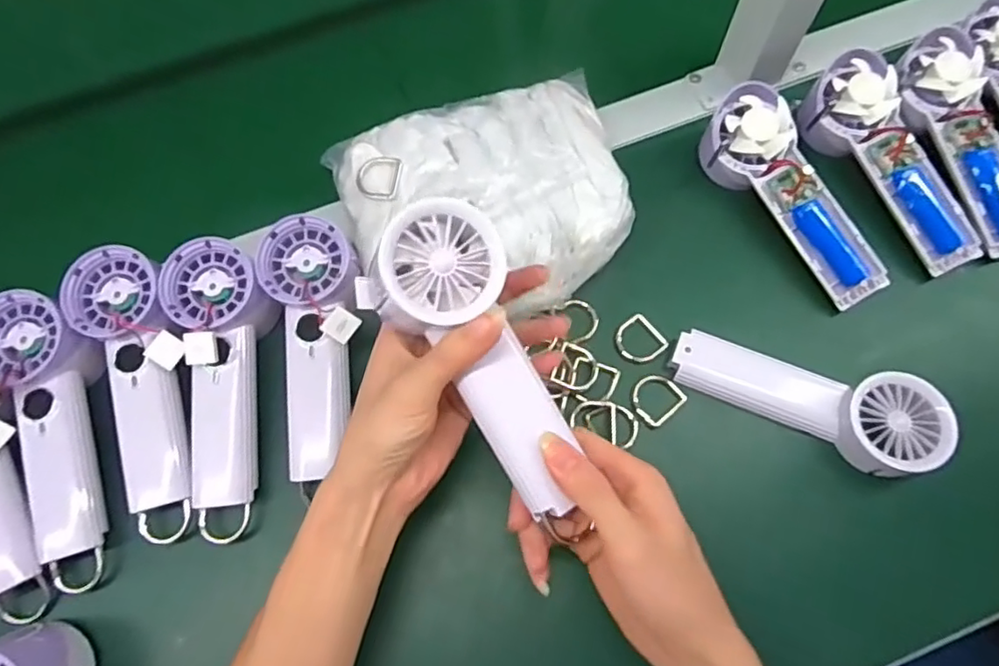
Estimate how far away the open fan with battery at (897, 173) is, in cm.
47.1
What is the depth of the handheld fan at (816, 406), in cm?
41.0
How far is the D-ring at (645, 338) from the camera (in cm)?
44.5
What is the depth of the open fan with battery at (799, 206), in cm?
46.2
